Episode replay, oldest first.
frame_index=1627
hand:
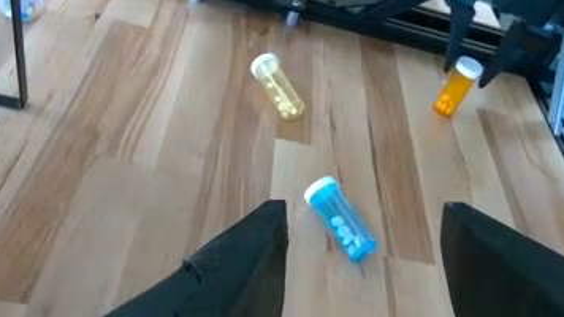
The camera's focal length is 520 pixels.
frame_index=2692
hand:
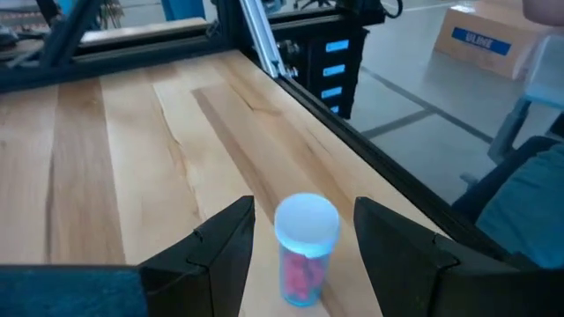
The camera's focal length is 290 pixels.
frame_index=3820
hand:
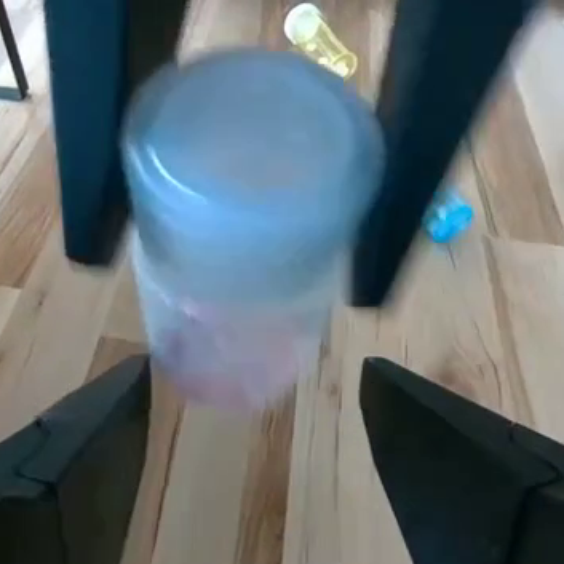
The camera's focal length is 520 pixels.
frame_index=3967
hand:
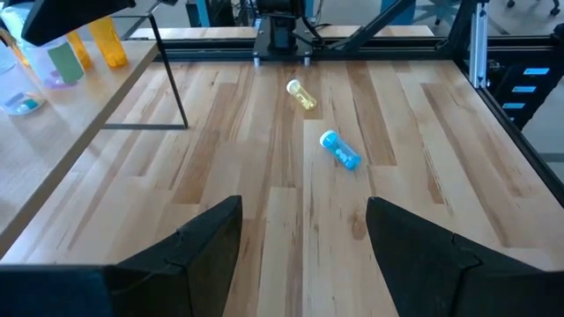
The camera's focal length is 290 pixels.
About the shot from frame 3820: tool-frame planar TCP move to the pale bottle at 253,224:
Left by 0.2in, up by 1.6in.
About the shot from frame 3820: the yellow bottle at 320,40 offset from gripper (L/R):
Right by 2.3in.
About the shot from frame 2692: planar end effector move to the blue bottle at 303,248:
Left by 0.1in, down by 0.5in.
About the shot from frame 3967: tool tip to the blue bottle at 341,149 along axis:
11.5in.
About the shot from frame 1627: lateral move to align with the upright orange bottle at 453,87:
Right by 4.6in.
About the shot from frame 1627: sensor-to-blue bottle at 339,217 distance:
15.0in.
